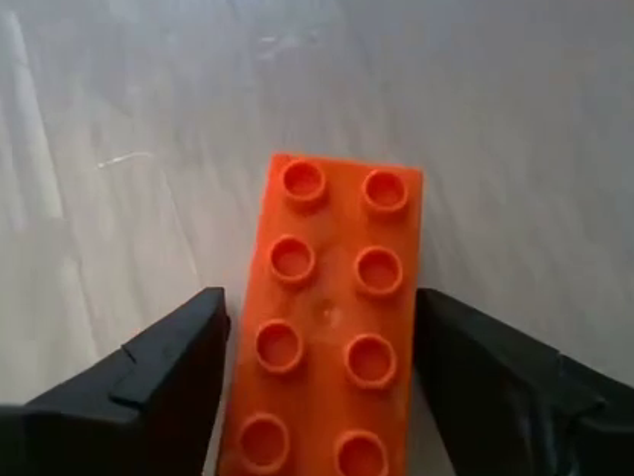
Query: Depth comparison between the orange brick at pixel 328,330 and pixel 284,58: which is farther?
Result: pixel 284,58
Query: Depth comparison between pixel 270,295 and pixel 159,3: which is farther?
Result: pixel 159,3
Query: Depth comparison between pixel 247,131 and pixel 497,337: which is farther?
Result: pixel 247,131
Query: What is the distance between the camera and pixel 179,257? In inches, please.
Result: 3.8
Query: What is the depth value of pixel 76,302? In inches, please.
Result: 3.6
Query: If you measured straight from pixel 76,302 to the orange brick at pixel 328,330 with a ruler, what would you get? In inches, please.
Result: 2.0
